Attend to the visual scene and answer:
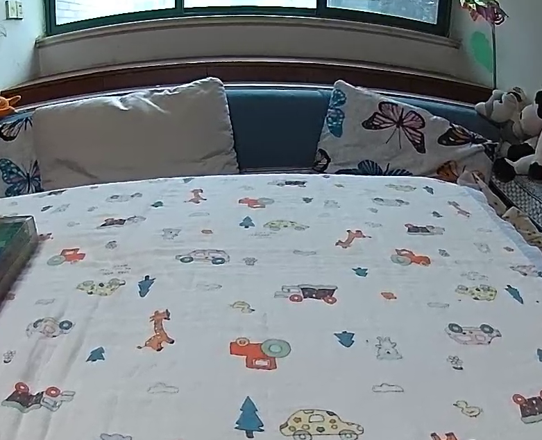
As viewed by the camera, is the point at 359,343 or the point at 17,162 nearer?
the point at 359,343

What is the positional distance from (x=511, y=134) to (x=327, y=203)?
1.166 m

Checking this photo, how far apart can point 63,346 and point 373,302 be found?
27.0 cm

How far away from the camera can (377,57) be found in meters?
1.974

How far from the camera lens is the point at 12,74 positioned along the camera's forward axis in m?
1.538

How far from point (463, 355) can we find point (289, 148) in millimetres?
1108

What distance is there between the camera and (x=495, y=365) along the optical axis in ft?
0.972

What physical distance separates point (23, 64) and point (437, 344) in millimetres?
2016

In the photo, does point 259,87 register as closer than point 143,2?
Yes

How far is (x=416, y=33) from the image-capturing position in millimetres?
1962

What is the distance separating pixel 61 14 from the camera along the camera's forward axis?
1856 mm

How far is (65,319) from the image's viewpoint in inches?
13.49

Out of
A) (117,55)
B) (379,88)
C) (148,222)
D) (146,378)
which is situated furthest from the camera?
(117,55)

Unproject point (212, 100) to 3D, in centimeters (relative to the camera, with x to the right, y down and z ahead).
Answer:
(-17.3, -36.8, 125.1)

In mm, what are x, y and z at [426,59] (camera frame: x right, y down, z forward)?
(769, -863, 1992)

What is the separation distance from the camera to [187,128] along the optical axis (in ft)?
3.991

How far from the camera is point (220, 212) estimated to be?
21.17 inches

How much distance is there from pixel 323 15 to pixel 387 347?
2.065 meters

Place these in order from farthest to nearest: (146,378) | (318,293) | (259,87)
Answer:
(259,87)
(318,293)
(146,378)

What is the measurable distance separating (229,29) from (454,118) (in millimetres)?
1083

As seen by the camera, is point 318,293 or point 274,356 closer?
point 274,356

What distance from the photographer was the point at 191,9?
1.948 meters

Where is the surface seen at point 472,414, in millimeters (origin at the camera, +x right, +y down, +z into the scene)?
(143, 128, 251)
